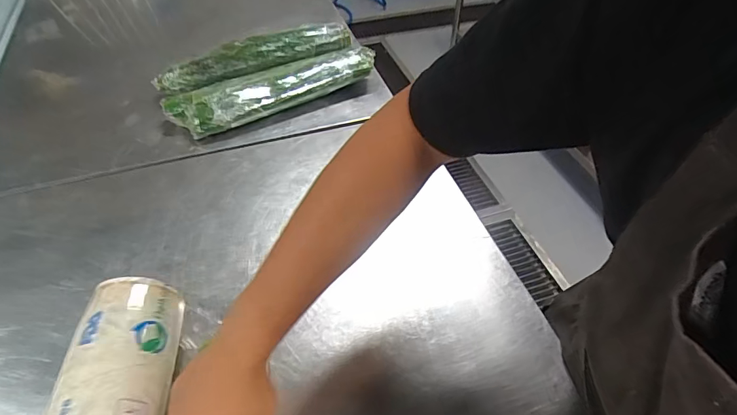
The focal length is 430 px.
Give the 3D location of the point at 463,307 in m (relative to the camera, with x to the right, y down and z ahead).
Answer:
(0.112, 0.119, 0.513)

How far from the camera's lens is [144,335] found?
0.402m

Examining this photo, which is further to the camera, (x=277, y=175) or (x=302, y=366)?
(x=277, y=175)

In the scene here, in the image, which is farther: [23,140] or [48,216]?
[23,140]

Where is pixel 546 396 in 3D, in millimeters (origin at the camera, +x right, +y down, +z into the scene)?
(182, 194, 441)

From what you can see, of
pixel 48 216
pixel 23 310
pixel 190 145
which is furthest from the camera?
pixel 190 145

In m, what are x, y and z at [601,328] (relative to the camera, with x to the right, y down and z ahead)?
(0.185, 0.096, 0.343)

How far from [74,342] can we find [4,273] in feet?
0.802

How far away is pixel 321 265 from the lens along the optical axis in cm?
37.6

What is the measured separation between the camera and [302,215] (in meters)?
0.372

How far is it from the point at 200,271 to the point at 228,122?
278 millimetres

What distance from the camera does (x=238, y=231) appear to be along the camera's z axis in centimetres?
58.6

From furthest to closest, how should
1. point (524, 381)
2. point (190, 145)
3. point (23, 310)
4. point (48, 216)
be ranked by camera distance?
point (190, 145) > point (48, 216) > point (23, 310) > point (524, 381)

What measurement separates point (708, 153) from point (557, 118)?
14.3 cm

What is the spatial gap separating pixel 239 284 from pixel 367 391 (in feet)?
0.671

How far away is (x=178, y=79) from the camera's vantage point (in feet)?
2.512

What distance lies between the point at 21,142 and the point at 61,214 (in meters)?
0.217

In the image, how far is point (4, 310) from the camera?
1.659ft

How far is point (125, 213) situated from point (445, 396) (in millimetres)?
492

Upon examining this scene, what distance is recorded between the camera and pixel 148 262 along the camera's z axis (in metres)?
0.552

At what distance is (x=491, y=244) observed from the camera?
567 mm

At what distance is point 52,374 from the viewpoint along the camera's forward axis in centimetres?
46.5

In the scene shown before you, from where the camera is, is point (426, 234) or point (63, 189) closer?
point (426, 234)
